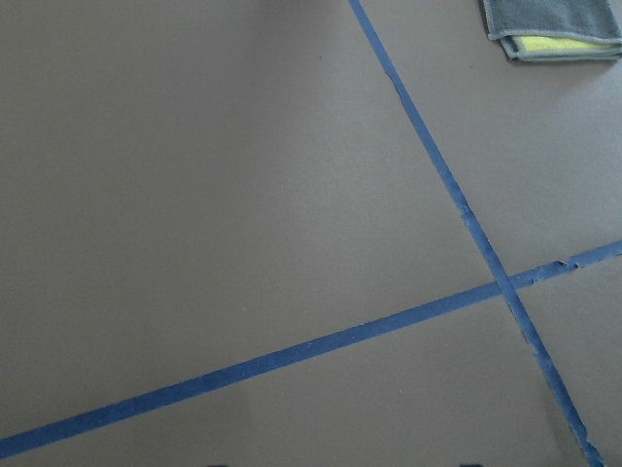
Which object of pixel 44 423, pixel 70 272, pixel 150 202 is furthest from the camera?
pixel 150 202

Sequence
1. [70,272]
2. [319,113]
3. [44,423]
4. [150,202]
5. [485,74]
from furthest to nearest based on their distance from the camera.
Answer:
[485,74]
[319,113]
[150,202]
[70,272]
[44,423]

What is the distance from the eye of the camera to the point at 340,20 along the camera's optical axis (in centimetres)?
39.6

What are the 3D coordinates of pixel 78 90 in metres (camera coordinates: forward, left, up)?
(0.334, 0.173, 0.108)

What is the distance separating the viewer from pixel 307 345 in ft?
0.907

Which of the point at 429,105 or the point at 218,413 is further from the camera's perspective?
the point at 429,105

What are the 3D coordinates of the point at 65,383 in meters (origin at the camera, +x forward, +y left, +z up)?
(0.253, 0.138, -0.083)

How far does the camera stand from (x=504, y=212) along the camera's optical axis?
33.3 cm

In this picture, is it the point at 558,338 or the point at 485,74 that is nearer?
the point at 558,338

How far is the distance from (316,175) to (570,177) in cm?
20.1

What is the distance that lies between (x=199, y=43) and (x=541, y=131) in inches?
11.33

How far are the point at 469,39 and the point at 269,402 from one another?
1.148 feet

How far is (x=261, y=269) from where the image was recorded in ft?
0.962

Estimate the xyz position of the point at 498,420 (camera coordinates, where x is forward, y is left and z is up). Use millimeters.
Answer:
(271, -112, -111)

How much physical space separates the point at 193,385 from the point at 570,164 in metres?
0.323

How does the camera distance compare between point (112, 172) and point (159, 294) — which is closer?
point (159, 294)

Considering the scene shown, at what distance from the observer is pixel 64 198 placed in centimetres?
29.8

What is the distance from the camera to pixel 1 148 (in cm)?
30.8

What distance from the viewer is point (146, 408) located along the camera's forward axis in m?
0.252

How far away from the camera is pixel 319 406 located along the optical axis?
263 mm

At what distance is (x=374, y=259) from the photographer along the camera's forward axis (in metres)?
0.305

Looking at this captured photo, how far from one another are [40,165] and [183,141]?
0.314 ft

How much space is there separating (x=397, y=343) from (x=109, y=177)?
22.1 cm
